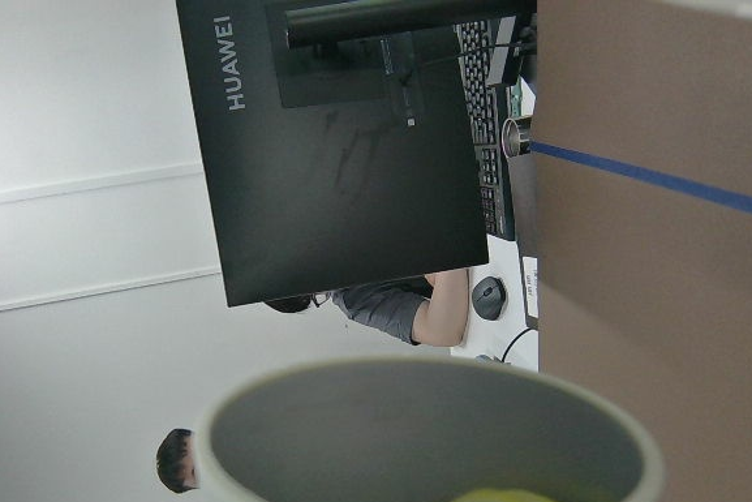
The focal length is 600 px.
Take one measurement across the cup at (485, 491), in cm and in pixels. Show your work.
True size ≈ 9.0 cm
Edge pixels: (200, 491), (660, 491)
Size in pixels = 660 − 200 = 460 px
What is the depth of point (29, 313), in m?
2.48
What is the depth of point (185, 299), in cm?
257.9
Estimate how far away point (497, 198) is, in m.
0.97
